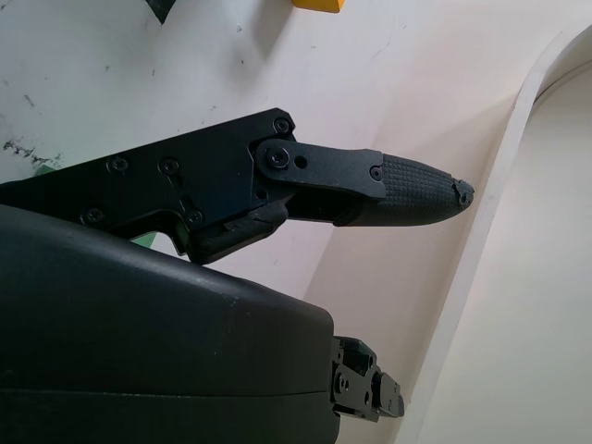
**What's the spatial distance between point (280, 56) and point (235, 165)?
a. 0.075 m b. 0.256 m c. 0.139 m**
b. 0.256 m

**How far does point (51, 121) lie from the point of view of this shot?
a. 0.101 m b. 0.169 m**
b. 0.169 m

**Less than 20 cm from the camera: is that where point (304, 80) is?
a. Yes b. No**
b. No

